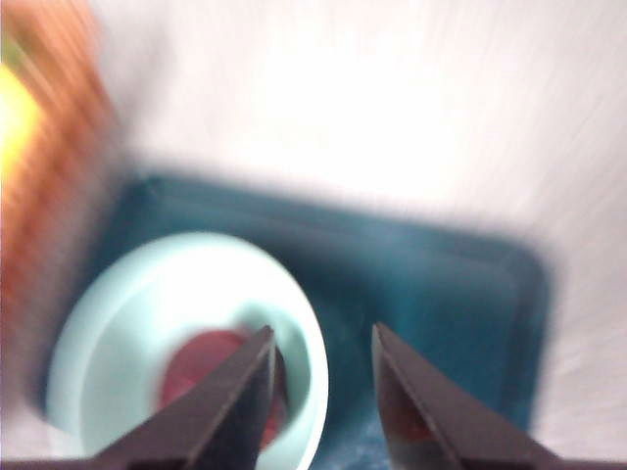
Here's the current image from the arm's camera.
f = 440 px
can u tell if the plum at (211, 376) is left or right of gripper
left
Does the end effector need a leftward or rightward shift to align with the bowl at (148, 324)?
left
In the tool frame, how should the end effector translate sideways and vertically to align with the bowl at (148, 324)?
left: 0.088 meters, then down: 0.052 meters
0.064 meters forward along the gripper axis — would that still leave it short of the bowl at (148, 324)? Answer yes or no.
yes
